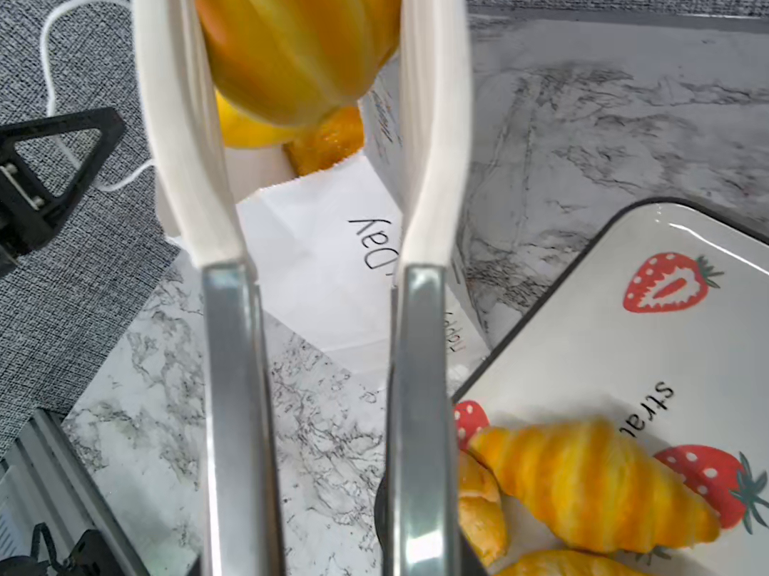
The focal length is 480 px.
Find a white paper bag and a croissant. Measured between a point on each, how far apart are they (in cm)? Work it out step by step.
White paper bag: at (322, 222), depth: about 24.4 cm
Croissant: at (613, 502), depth: about 29.8 cm
Gap in the image plane: about 23.8 cm
Depth gap = 29.8 - 24.4 = 5.4 cm
Straight-line distance = sqrt(gap in the image plane^2 + depth gap^2) = sqrt(23.8^2 + 5.4^2) = 24.4 cm
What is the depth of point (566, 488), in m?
0.309
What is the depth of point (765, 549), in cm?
29.0
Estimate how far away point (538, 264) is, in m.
0.434
